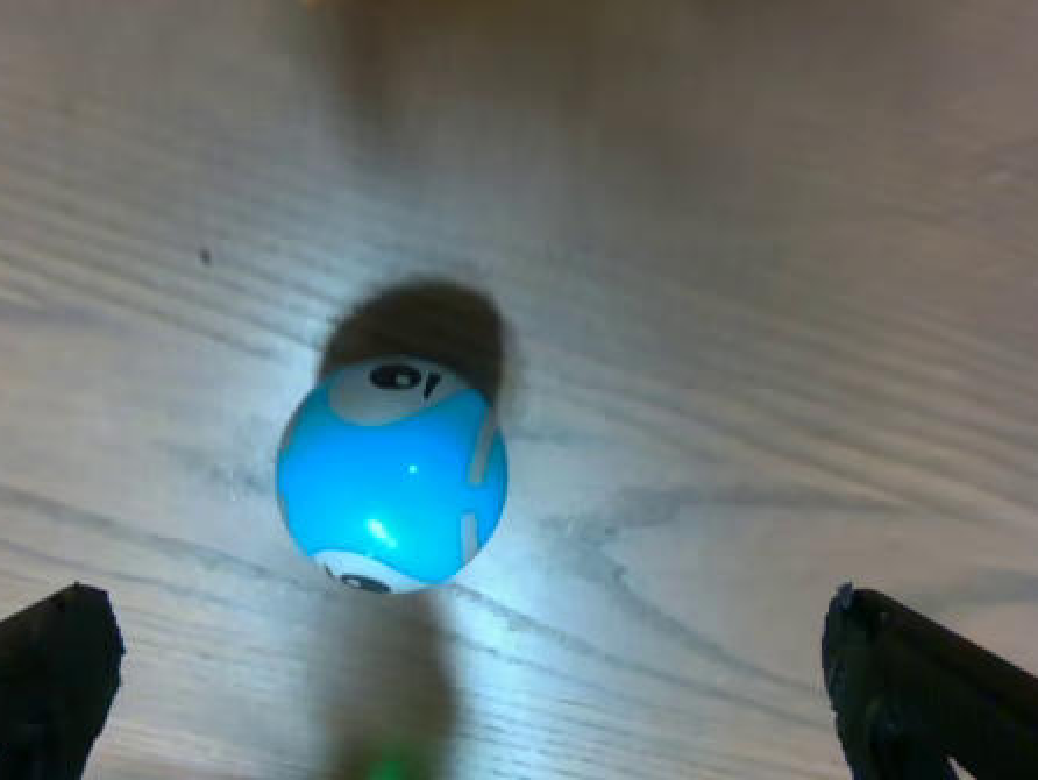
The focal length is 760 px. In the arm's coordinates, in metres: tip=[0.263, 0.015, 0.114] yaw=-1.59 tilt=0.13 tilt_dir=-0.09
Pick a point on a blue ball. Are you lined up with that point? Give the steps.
Blue ball: at (392, 464)
Going straight down, the gripper lands at: (455, 376)
Offset right in the image ≈ -0.014 m
Offset up in the image ≈ -0.013 m
Image right, in the arm's axes = (cos(yaw), sin(yaw)) = (cos(-1.59), sin(-1.59)) = (-0.019, -1.000)
Image up, in the arm's axes = (-sin(yaw), cos(yaw)) = (1.000, -0.019)
Move = offset right × image right + offset up × image up = -0.014 × (-0.019, -1.000) + (-0.013) × (1.000, -0.019) = (-0.013, 0.014) m
Target = tip + move = (0.263, 0.015) + (-0.013, 0.014) = (0.250, 0.029) m
Distance to move = √((-0.013)² + 0.014²) = 0.019 m
Lined up (within 0.02 m)? 0.019 < 0.02, so yes
